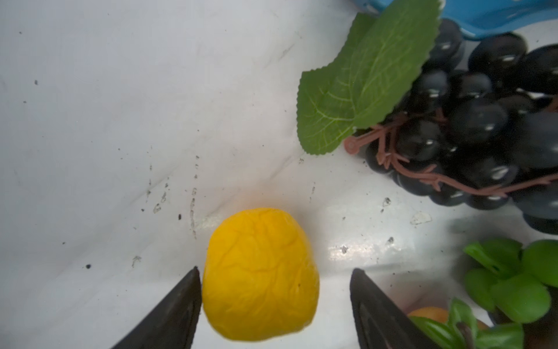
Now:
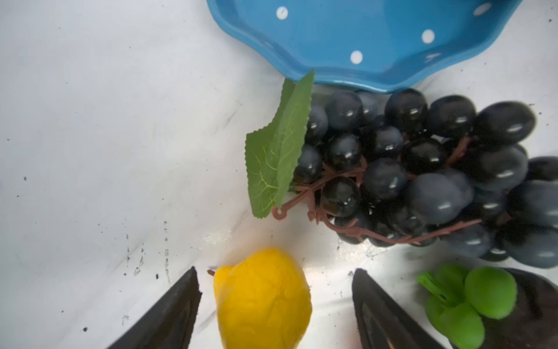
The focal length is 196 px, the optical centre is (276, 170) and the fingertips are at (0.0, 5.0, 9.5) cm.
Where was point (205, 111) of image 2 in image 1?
[260, 38]
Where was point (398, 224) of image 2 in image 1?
[479, 175]
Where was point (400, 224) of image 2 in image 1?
[482, 175]
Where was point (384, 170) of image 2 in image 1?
[484, 107]
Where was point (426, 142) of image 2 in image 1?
[513, 95]
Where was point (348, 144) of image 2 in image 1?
[440, 81]
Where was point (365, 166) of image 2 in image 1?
[441, 116]
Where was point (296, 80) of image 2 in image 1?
[381, 8]
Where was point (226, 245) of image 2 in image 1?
[263, 192]
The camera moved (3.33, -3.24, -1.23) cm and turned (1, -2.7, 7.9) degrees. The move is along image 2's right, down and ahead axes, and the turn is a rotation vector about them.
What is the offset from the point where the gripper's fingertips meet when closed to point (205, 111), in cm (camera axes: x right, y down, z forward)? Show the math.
In image 1: (260, 38)
Lens distortion: small
Corrected for the turn = (260, 38) rotated by (-1, 2.7, -7.9) degrees = (252, 46)
Disparity in y = 46 − 111 = -65 px
Pixels from centre = 46 − 170 = -124 px
Depth = (focal length × move down − pixels from centre × move ahead) / disparity = (196 × (-3.24) − (-124) × (-1.23)) / (-65) = (-635.04 − 152.52) / (-65) = -787.56 / (-65) = 12.1 cm
Right of the camera ≈ -4.4 cm
Down from the camera ≈ -3.4 cm
From the fingertips = (right, down, depth) − fingertips = (-4.4, -3.4, 12.1) − (0.0, 5.0, 9.5) = (-4.4, -8.4, 2.6) cm
Between the fingers? no
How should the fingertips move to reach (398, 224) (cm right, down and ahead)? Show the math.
In image 1: (479, 175)
Lens distortion: small
Corrected for the turn = (479, 175) rotated by (-1, 2.7, -7.9) degrees = (498, 149)
Disparity in x = 498 − 398 = 100 px
Pixels from centre = 498 − 276 = 222 px
Depth = (focal length × move right − pixels from centre × move ahead) / disparity = (196 × 3.33 − 222 × (-1.23)) / 100 = (652.68 − (-273.06)) / 100 = 925.74 / 100 = 9.3 cm
Right of the camera ≈ 5.8 cm
Down from the camera ≈ 2.4 cm
From the fingertips = (right, down, depth) − fingertips = (5.8, 2.4, 9.3) − (0.0, 5.0, 9.5) = (5.8, -2.6, -0.2) cm
Between the fingers? no
